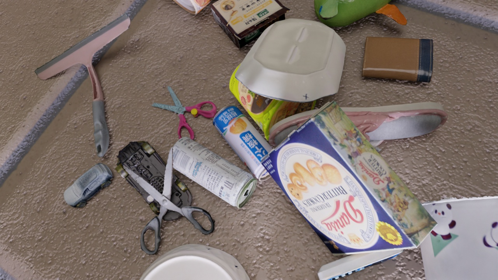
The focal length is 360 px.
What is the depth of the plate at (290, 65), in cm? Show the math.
Edges: (238, 67), (343, 67)
True span ≈ 17.3 cm
Span in pixels = 343 - 238 = 105 px
Distance = focal length × true span / span in pixels = 360 × 17.3 / 105 = 59.3 cm
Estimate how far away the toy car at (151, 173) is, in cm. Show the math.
Edges: (120, 150), (180, 217)
True span ≈ 15.3 cm
Span in pixels = √((180 - 120)² + (217 - 150)²) = 90 px
Distance = focal length × true span / span in pixels = 360 × 15.3 / 90 = 61.2 cm
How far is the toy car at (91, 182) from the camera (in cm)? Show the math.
Edges: (67, 203), (109, 168)
True span ≈ 9.7 cm
Span in pixels = √((109 - 67)² + (203 - 168)²) = 55 px
Distance = focal length × true span / span in pixels = 360 × 9.7 / 55 = 63.5 cm
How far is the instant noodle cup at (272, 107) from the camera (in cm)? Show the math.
Edges: (235, 69), (314, 108)
True span ≈ 15.0 cm
Span in pixels = √((314 - 235)² + (108 - 69)²) = 88 px
Distance = focal length × true span / span in pixels = 360 × 15.0 / 88 = 61.4 cm
